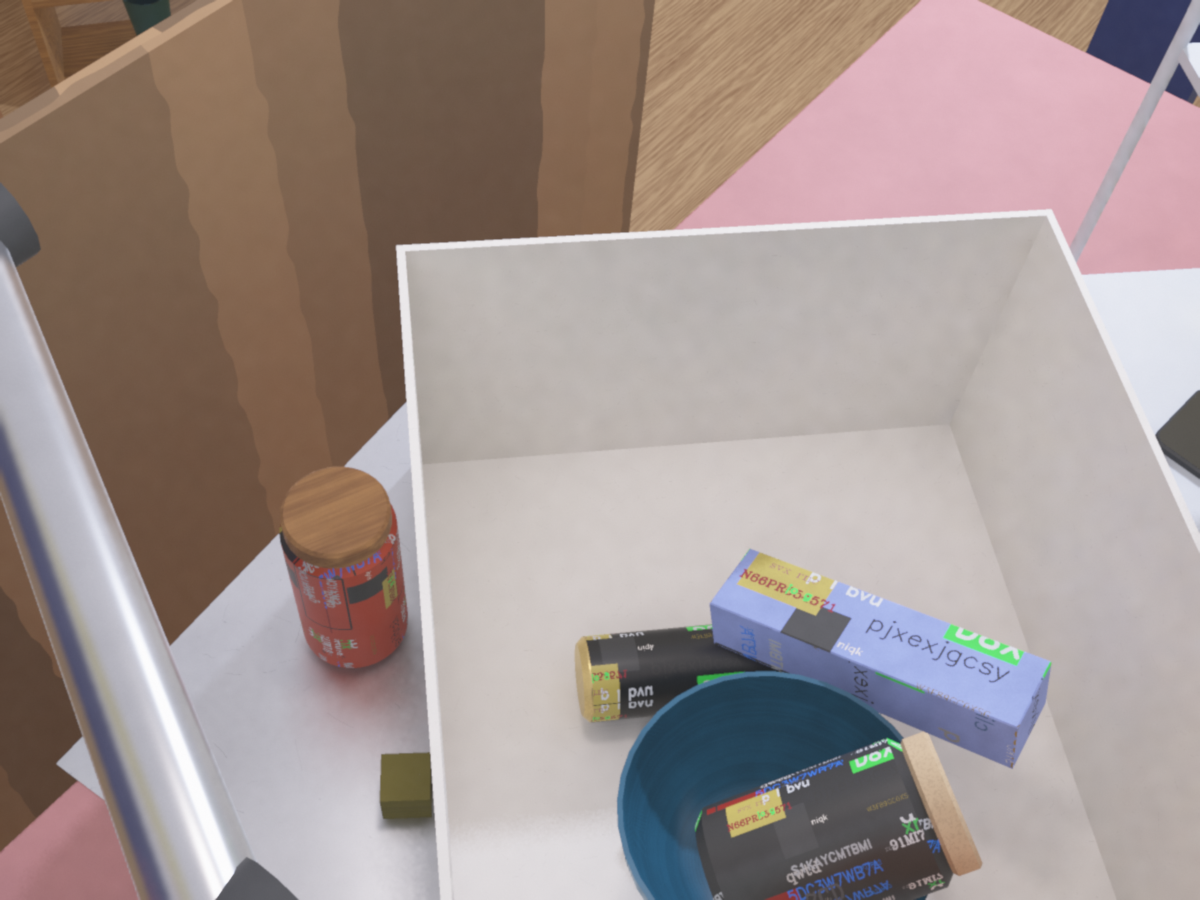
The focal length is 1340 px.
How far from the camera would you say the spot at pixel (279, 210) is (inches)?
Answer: 48.1
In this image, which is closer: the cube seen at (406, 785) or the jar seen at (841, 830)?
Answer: jar
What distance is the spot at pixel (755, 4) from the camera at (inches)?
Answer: 100.2
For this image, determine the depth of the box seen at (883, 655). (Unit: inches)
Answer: 29.5
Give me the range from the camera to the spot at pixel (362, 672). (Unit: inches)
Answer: 33.7
